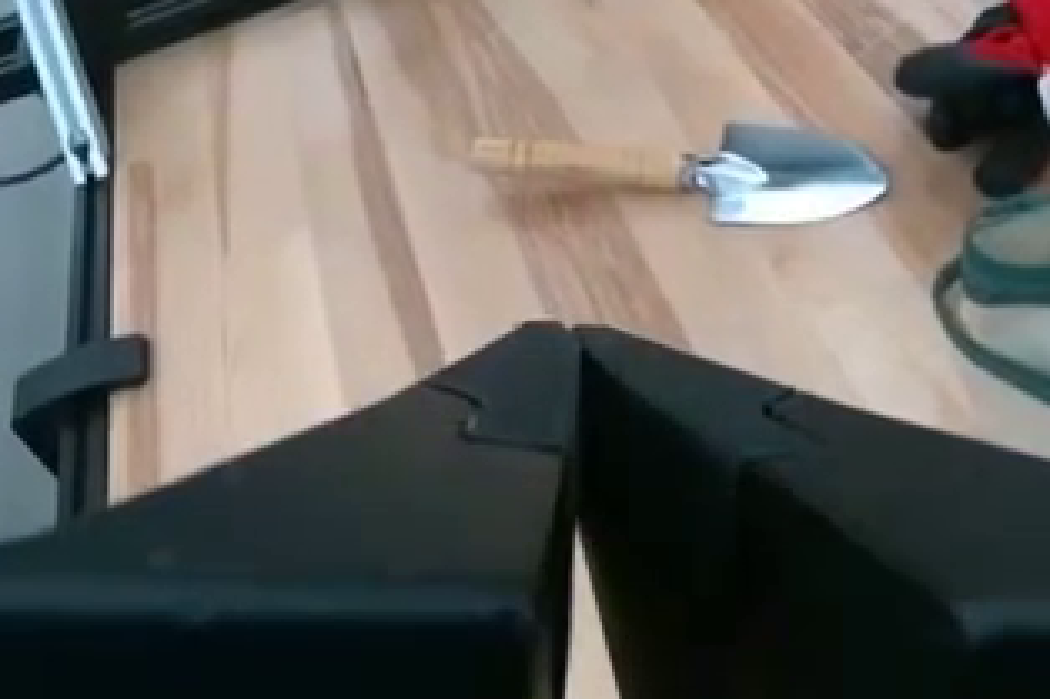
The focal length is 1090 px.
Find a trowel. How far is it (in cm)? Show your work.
Pixel: (784, 178)
Edge pixels: (519, 175), (884, 175)
Apparent size = 884 − 519 = 365 px
Real size ≈ 15.6 cm
Depth = focal length × real size ÷ apparent size = 1090 × 15.6 ÷ 365 = 46.6 cm
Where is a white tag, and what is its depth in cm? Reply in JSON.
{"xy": [1044, 85], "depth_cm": 39.6}
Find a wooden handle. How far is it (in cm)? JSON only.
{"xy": [530, 158], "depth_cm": 49.5}
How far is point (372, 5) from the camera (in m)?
0.641
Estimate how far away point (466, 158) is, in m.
0.519
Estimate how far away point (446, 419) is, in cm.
7.0
